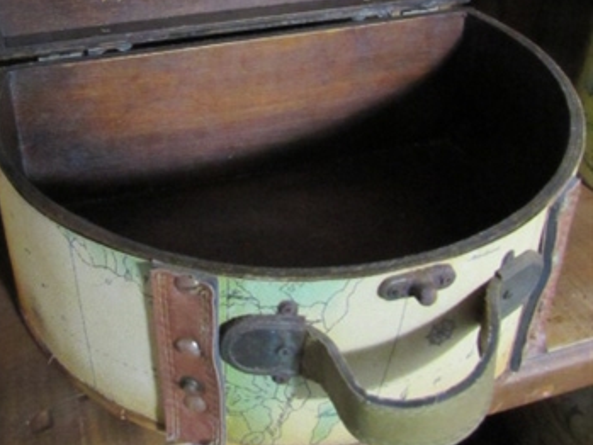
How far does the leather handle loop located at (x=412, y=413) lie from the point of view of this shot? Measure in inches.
Somewhere near 15.4 in.
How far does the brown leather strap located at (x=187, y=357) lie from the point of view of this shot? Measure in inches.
Somewhere near 16.9 in.
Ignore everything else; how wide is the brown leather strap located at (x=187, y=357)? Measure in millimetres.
Around 25 mm, I'd say.
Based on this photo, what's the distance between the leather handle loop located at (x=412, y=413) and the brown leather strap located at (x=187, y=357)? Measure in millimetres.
Roughly 94 mm in a straight line.
